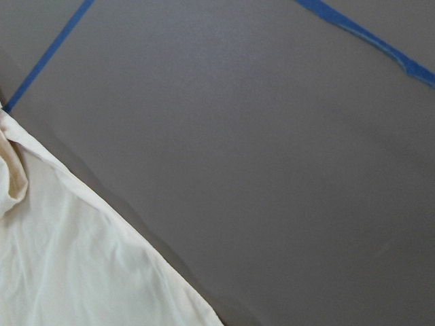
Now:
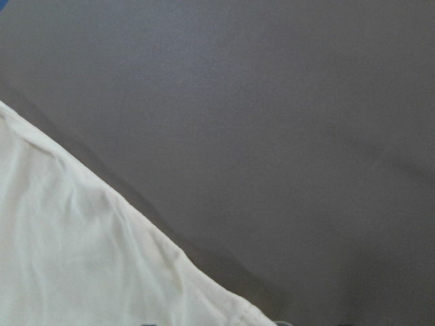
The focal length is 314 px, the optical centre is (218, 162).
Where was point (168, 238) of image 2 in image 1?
[199, 295]
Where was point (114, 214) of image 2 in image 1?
[153, 270]
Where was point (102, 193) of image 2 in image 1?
[143, 251]
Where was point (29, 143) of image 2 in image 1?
[78, 197]
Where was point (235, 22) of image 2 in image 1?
[263, 107]
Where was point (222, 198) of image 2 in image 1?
[246, 267]
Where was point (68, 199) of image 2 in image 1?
[114, 250]
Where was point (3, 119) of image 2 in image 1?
[53, 170]
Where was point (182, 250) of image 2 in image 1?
[212, 307]
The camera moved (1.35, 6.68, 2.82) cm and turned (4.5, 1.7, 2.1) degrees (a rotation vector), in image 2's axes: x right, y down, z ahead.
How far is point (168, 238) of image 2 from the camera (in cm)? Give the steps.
In image 1: (199, 295)
Lens distortion: small
Without the rotation = (199, 295) rotated by (-4.5, -1.7, -2.1) degrees = (194, 326)
Shift in y = 326 − 238 = 88 px
Pixels from centre = 326 − 162 = 164 px
Depth = (focal length × move down − pixels from centre × move ahead) / shift = (314 × 6.68 − 164 × 2.82) / 88 = (2097.52 − 462.48) / 88 = 1635.04 / 88 = 18.6 cm
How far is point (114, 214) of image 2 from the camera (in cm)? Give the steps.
In image 1: (153, 270)
Lens distortion: small
Without the rotation = (153, 270) rotated by (-4.5, -1.7, -2.1) degrees = (146, 302)
Shift in y = 302 − 214 = 88 px
Pixels from centre = 302 − 162 = 140 px
Depth = (focal length × move down − pixels from centre × move ahead) / shift = (314 × 6.68 − 140 × 2.82) / 88 = (2097.52 − 394.8) / 88 = 1702.72 / 88 = 19.3 cm
